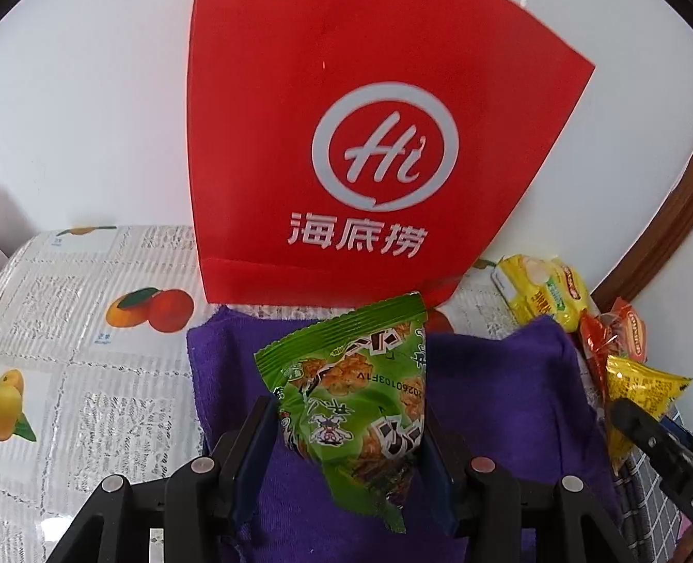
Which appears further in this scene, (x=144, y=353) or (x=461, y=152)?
(x=144, y=353)

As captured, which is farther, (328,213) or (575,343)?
(575,343)

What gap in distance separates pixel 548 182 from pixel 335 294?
309mm

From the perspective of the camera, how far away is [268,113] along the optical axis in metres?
0.145

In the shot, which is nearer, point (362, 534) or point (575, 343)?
point (362, 534)

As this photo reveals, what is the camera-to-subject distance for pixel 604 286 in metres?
0.499

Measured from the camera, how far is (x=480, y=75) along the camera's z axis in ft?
0.438

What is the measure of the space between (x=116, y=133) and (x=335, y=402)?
314 millimetres

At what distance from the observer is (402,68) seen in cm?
13.2

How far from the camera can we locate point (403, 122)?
156 millimetres

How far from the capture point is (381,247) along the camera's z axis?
0.743ft

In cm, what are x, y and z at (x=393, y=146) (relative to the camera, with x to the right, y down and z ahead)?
(2.6, -7.7, 16.7)

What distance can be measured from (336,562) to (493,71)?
0.294 m

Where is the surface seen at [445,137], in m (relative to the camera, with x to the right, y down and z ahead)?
(0.056, -0.084, 0.163)

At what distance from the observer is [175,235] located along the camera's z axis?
11.94 inches

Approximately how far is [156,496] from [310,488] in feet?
0.444

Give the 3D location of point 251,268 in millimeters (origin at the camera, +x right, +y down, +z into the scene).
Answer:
(-71, -10, 231)

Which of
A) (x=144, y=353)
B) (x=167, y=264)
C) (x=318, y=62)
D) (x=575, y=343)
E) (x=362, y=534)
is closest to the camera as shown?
(x=318, y=62)

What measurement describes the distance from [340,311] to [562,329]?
0.230 meters

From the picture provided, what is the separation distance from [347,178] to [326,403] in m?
0.134

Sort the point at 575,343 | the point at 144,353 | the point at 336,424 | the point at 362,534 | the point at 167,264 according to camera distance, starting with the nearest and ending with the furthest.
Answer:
the point at 336,424
the point at 362,534
the point at 144,353
the point at 167,264
the point at 575,343

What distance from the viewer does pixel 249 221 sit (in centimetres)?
19.8

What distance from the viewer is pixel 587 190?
1.117ft
